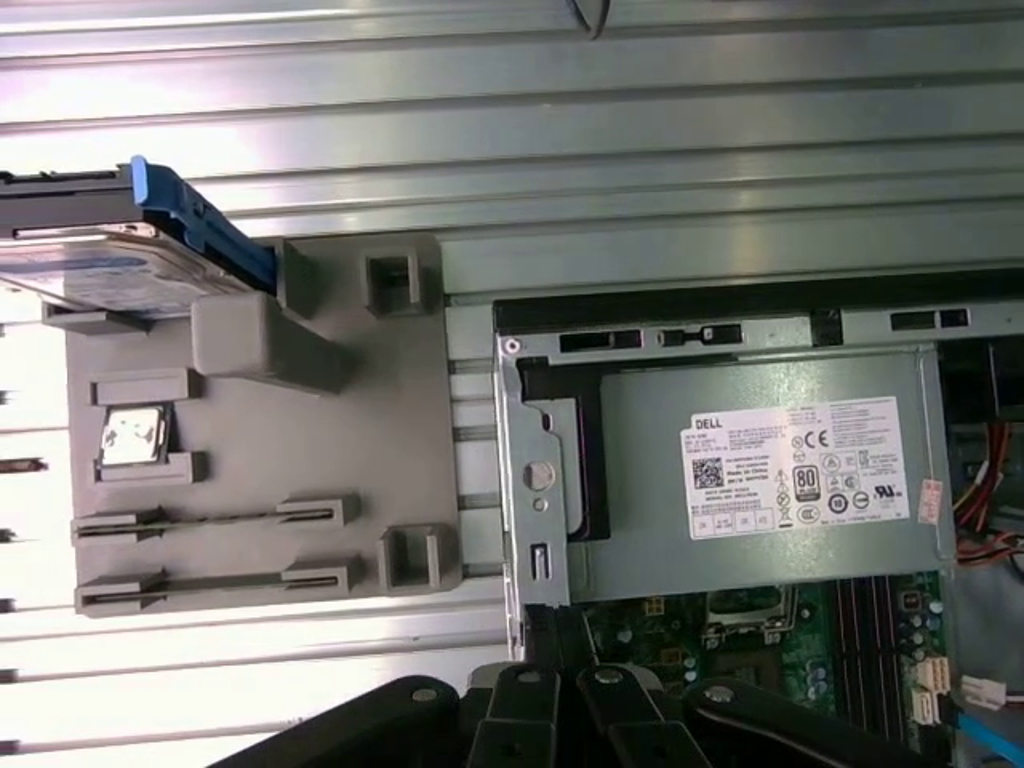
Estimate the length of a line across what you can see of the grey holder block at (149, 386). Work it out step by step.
Real span ≈ 6.0 cm
Endpoints: (91, 390), (201, 383)
Span in pixels = √((201 - 91)² + (390 - 383)²) = 110 px
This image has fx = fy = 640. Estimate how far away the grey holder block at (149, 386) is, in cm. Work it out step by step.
Depth = focal length × real span / span in pixels = 640 × 6.0 / 110 = 34.9 cm
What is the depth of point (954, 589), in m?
0.368
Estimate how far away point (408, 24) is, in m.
0.380
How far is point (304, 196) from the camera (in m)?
0.374
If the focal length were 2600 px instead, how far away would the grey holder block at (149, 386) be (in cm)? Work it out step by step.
Depth = focal length × real span / span in pixels = 2600 × 6.0 / 110 = 141.8 cm
